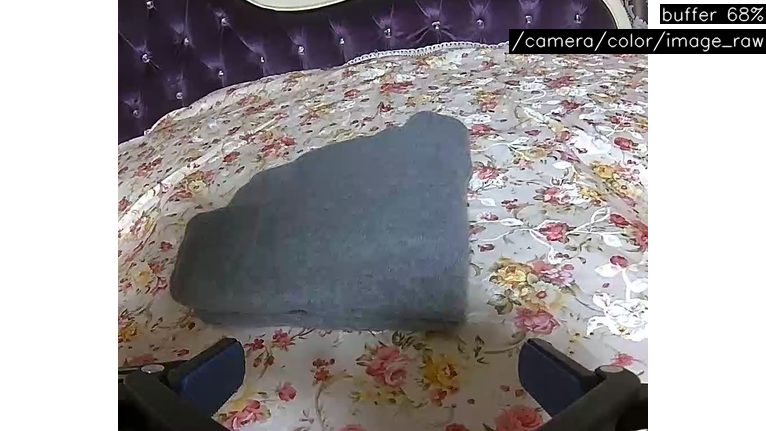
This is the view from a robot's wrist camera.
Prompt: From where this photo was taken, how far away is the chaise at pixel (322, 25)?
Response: Around 0.803m

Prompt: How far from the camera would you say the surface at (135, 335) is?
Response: Around 0.282m

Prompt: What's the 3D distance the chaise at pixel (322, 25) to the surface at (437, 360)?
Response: Around 0.765m

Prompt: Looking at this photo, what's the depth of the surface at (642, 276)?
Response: Around 0.222m

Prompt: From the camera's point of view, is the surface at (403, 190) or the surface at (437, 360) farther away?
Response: The surface at (403, 190)

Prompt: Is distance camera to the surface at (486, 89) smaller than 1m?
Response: Yes

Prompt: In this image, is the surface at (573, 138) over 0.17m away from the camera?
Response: Yes

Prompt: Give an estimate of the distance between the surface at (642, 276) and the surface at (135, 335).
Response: Around 0.363m

